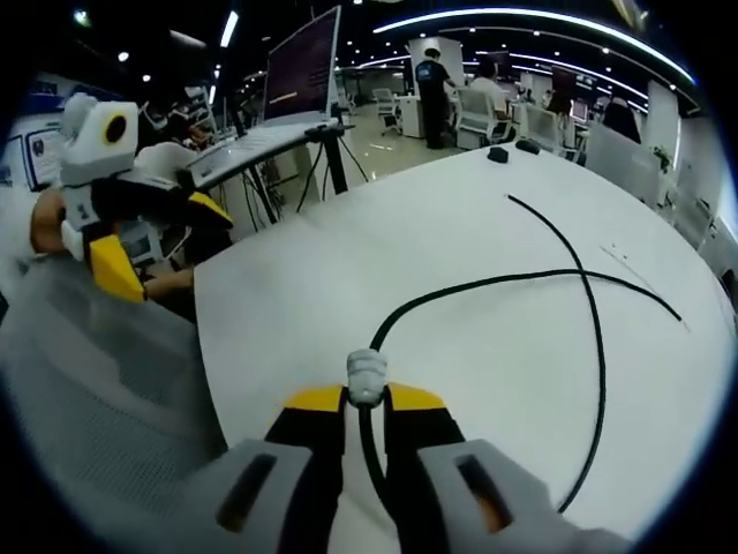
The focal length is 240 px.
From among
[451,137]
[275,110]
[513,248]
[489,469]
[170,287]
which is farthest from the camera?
[451,137]

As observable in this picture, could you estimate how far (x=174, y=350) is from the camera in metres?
0.207

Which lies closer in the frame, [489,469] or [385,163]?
[489,469]

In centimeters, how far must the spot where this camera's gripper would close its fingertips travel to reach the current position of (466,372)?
10.8

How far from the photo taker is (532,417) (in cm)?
14.7

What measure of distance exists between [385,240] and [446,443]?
299 millimetres

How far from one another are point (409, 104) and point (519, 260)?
404.2 centimetres

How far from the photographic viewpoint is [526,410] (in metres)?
0.153

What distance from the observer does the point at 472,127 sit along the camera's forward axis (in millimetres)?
2110

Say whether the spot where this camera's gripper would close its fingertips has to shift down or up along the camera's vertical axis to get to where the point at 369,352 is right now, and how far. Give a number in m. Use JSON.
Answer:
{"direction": "up", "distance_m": 0.021}

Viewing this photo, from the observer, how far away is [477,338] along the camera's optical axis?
0.701ft

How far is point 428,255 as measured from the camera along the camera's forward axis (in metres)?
0.308

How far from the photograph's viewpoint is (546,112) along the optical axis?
138.4 cm

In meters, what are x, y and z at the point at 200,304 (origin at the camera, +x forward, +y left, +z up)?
(0.293, 0.249, -0.038)

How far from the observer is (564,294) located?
0.751ft

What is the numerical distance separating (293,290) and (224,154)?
0.348 metres

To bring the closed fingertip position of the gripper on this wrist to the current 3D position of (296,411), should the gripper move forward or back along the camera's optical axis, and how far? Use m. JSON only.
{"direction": "back", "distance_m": 0.045}

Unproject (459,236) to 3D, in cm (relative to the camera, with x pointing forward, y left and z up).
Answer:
(33.1, -13.0, 6.1)

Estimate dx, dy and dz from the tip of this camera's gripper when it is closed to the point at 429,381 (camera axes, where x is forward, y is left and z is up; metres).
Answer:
(0.066, -0.048, -0.027)

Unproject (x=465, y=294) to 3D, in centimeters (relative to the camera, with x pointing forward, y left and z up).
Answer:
(25.4, -10.6, -1.9)

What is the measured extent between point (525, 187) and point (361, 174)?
8.065ft

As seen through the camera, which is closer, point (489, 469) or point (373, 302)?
point (489, 469)

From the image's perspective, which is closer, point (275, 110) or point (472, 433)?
point (472, 433)

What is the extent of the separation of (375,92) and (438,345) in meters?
4.712

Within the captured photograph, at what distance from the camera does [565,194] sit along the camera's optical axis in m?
0.417

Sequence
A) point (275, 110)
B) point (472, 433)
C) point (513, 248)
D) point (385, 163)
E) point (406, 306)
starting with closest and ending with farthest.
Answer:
1. point (472, 433)
2. point (406, 306)
3. point (513, 248)
4. point (275, 110)
5. point (385, 163)

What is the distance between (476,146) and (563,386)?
11.133 feet
